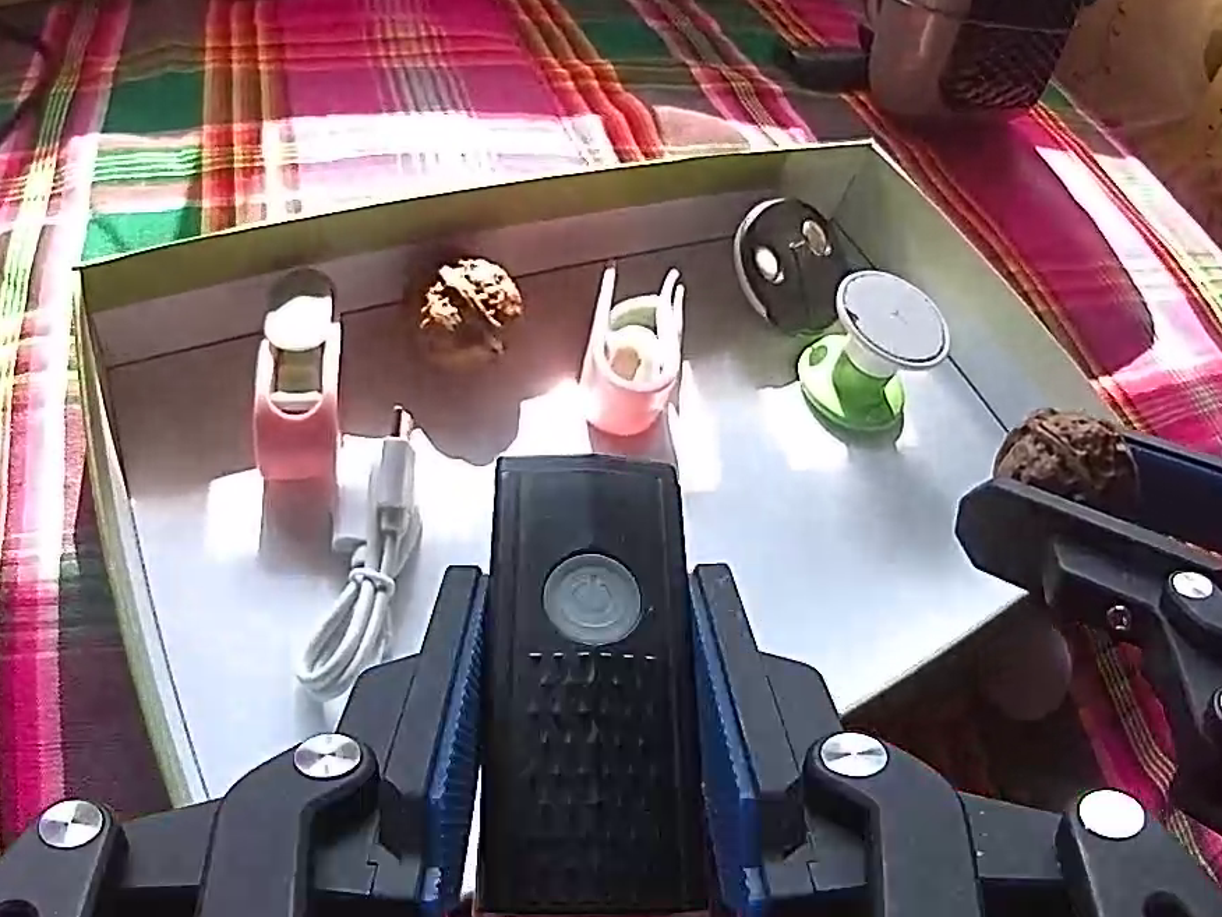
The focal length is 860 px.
How broad is the round power button?
13 mm

depth from camera for the pink clip-like holder
177 mm

What's the distance between the round power button at pixel x=593, y=596 and the pink clip-like holder at pixel x=302, y=404?
93 mm

Quick one: the round power button or the walnut, which is farther out from the camera?
the walnut

